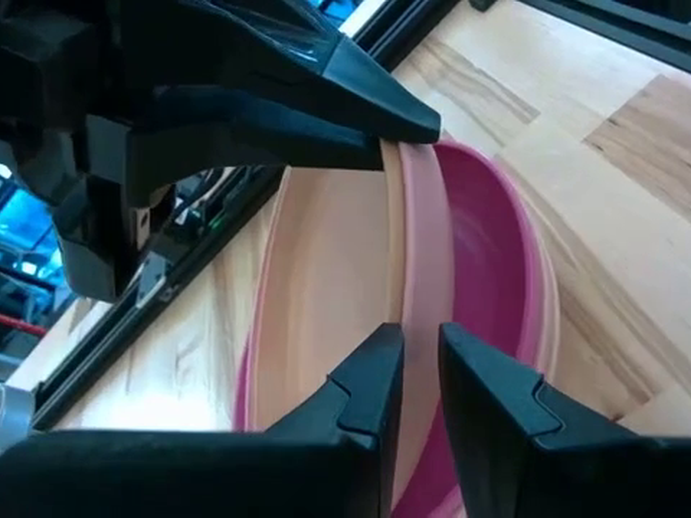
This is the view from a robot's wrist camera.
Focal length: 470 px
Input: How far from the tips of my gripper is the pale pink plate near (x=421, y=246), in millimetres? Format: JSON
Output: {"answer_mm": 25}
